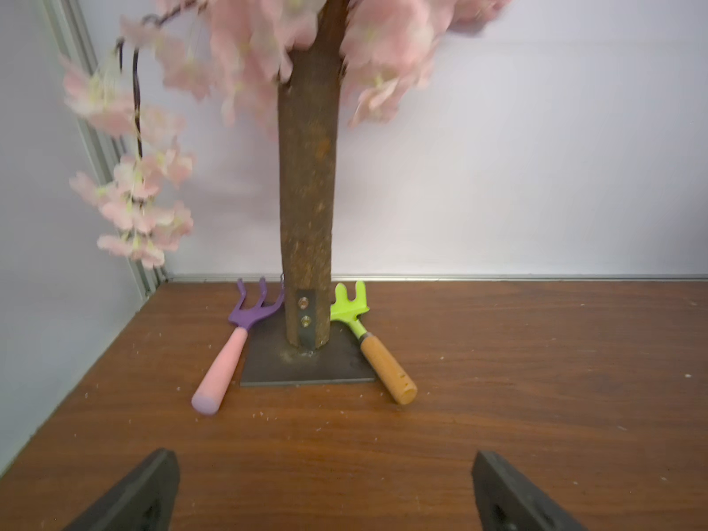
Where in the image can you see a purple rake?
(234, 344)

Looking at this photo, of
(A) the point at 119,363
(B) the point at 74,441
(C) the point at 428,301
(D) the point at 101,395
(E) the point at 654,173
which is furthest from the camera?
(E) the point at 654,173

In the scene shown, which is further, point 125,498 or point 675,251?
point 675,251

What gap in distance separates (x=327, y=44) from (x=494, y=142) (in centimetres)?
32.5

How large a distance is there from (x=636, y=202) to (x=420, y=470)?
498 millimetres

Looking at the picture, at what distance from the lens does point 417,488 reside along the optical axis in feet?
0.732

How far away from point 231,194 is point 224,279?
12.9 centimetres

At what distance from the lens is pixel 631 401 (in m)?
0.300

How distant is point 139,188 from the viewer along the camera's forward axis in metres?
0.243

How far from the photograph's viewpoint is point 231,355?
0.302 m

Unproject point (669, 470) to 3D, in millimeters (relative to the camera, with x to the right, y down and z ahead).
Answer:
(242, 148, 248)

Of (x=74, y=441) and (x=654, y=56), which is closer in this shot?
(x=74, y=441)

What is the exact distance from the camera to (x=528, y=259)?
1.672 feet

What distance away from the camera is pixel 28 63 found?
281 mm

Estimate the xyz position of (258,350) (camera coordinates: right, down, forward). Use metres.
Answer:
(-0.110, 0.091, 0.325)

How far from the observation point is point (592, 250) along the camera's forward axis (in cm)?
51.3

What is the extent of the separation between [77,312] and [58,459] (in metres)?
0.151

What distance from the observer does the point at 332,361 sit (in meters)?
0.319

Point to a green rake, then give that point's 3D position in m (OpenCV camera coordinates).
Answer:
(374, 349), at (0.020, 0.082, 0.308)
